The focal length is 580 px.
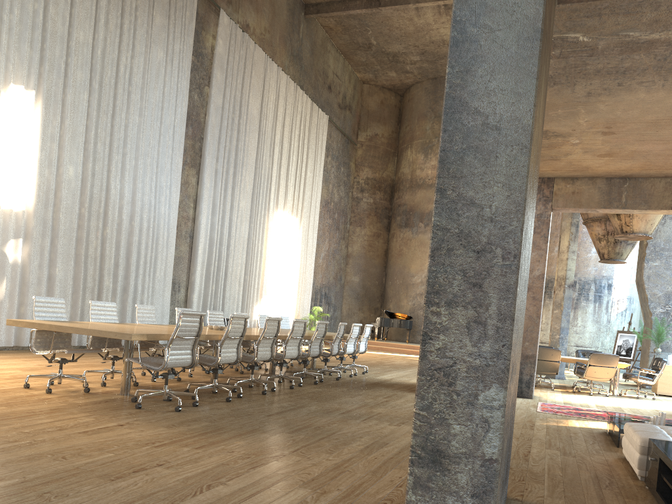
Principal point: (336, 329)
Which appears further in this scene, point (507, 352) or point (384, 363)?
point (384, 363)

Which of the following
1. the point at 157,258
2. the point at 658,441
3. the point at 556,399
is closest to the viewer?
the point at 658,441

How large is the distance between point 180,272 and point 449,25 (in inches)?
522

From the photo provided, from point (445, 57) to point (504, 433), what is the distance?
22691 mm

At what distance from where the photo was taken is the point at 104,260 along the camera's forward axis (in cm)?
1170

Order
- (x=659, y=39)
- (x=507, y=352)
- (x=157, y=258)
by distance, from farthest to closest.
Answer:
1. (x=157, y=258)
2. (x=659, y=39)
3. (x=507, y=352)

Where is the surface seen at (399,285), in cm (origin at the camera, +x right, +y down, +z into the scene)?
(275, -192, 2509)

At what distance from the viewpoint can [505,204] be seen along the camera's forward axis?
110 inches

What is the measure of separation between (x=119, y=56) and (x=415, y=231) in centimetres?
1517

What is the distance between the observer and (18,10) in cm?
945

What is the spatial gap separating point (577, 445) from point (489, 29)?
176 inches

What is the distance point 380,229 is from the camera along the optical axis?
86.1ft

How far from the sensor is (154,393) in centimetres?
590

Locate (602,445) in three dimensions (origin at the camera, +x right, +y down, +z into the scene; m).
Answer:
(2.82, 1.23, 6.10)

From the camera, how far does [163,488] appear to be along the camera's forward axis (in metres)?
3.36

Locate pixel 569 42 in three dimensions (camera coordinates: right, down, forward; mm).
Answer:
(2179, -2687, 5387)

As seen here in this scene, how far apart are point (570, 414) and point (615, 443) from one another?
6.99ft

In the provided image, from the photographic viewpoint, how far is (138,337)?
5.50m

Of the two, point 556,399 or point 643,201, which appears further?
point 556,399

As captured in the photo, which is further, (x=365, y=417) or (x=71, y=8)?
(x=71, y=8)

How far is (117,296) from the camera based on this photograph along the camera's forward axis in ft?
39.7

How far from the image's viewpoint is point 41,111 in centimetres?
997

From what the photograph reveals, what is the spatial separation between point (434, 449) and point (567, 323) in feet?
45.8
